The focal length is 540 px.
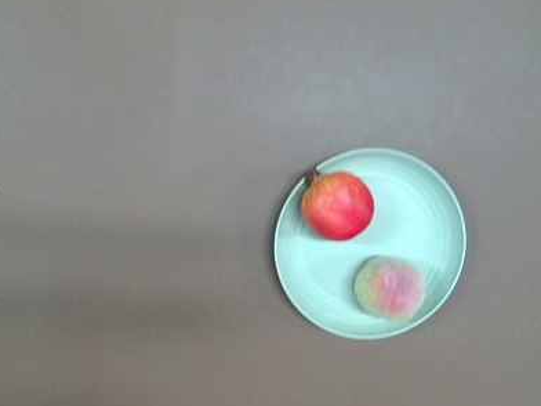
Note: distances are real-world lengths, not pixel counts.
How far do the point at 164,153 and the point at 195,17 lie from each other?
0.156 m

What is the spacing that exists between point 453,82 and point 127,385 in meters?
0.539

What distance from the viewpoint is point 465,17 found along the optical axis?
62.4cm

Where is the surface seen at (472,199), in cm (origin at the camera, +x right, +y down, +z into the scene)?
(24.1, -0.3, 64.4)

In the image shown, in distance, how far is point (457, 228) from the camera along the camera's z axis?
2.068 feet

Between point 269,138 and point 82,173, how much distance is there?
8.84 inches

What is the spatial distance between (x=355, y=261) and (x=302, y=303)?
0.080 m

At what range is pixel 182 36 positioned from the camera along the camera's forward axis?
620mm

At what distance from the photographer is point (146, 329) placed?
0.650 metres

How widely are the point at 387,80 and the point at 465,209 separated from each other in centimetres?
17.9

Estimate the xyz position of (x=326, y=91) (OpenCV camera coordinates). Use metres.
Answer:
(0.064, -0.126, 0.629)

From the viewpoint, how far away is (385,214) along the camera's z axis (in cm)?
63.7

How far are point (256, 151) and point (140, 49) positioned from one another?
0.174 m

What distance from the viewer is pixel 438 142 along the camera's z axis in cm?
63.7

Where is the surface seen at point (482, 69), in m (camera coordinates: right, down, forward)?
(0.242, -0.151, 0.630)

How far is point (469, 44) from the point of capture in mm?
627

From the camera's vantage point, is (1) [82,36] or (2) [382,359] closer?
(1) [82,36]

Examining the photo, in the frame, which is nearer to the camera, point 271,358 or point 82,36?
point 82,36

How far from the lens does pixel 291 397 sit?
0.662 meters

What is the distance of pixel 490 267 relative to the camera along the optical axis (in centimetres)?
65.2
